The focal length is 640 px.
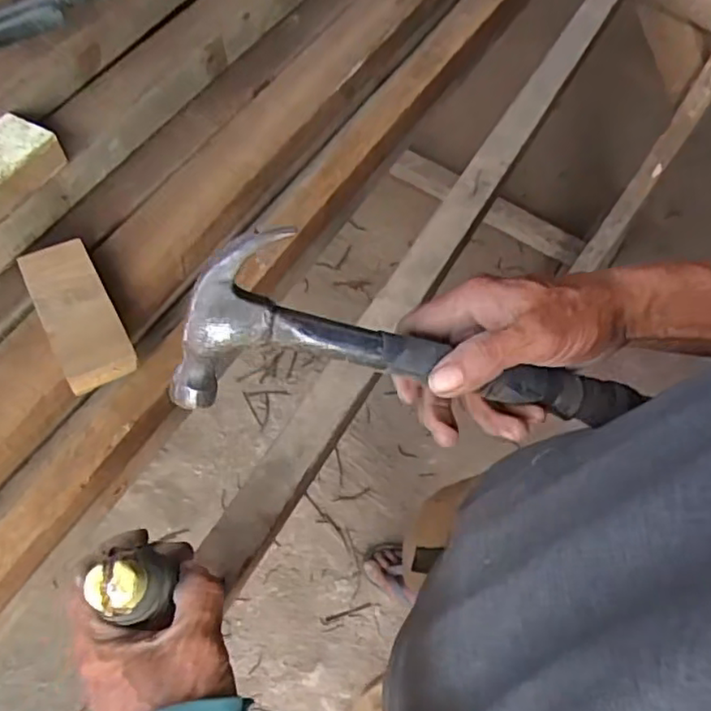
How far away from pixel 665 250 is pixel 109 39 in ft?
5.372

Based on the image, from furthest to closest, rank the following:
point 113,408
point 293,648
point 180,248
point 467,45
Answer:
point 293,648
point 467,45
point 180,248
point 113,408

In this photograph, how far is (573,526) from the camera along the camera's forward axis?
0.992 ft

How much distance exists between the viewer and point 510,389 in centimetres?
38.9

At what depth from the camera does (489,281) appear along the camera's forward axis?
377mm

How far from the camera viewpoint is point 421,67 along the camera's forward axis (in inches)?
28.35

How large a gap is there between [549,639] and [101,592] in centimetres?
22.6

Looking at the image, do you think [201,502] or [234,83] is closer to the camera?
[234,83]

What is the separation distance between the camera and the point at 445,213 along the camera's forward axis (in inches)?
25.81

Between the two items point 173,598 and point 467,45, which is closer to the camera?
point 173,598

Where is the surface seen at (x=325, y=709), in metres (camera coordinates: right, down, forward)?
(-0.053, 0.629, 1.120)

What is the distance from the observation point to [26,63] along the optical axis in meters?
0.512

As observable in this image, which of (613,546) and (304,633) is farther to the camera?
(304,633)

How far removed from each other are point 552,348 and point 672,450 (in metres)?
0.094

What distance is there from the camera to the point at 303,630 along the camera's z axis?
1.179 meters

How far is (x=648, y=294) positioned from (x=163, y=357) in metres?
0.352

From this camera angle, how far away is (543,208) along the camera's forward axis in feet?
6.848

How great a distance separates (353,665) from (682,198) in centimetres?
153.6

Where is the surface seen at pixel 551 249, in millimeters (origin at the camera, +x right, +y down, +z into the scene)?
(513, -277, 1695)

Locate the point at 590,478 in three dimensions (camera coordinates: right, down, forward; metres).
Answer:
(0.118, 0.062, 0.323)

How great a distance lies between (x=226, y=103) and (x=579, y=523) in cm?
51.2

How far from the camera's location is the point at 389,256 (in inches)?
66.60

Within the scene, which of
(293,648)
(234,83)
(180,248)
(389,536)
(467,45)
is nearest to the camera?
(180,248)
